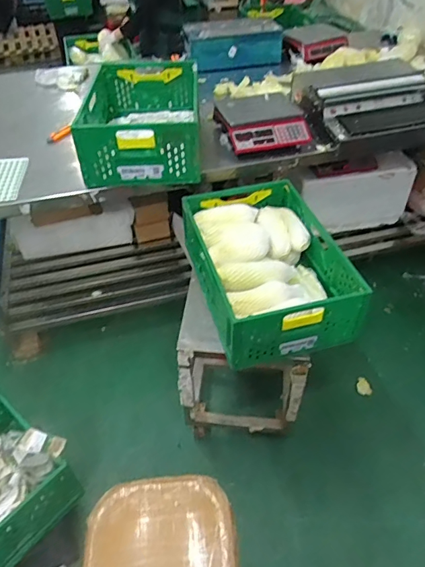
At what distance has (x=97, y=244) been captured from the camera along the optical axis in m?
2.15

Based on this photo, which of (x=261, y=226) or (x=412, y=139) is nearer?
(x=261, y=226)

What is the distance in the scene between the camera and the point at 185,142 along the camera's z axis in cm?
135.7

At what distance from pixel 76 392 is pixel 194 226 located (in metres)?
1.07

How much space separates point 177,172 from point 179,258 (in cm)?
82.8

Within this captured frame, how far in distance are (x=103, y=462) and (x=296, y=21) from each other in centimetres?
248.6

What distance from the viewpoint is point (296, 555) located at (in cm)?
140.3

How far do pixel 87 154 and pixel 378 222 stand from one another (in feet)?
4.12

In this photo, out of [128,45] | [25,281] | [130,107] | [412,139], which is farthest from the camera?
[128,45]

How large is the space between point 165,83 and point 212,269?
938 millimetres

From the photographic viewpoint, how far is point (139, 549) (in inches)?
36.14

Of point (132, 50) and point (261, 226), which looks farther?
point (132, 50)

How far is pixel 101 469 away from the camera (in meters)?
1.72

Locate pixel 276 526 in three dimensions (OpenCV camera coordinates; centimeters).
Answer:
(21.3, 80.5, 145.7)

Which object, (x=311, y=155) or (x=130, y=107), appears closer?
(x=311, y=155)

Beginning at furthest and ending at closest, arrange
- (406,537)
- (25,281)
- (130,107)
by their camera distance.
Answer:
(25,281)
(130,107)
(406,537)

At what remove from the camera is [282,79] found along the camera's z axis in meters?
1.86

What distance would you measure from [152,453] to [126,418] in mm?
276

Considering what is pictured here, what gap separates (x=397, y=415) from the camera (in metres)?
1.64

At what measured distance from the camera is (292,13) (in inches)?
98.61

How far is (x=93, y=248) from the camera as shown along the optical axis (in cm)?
215.4

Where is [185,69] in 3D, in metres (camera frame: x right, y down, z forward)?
(-0.106, -0.832, 1.713)

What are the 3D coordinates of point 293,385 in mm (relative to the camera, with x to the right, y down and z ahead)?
(246, 310, 1337)
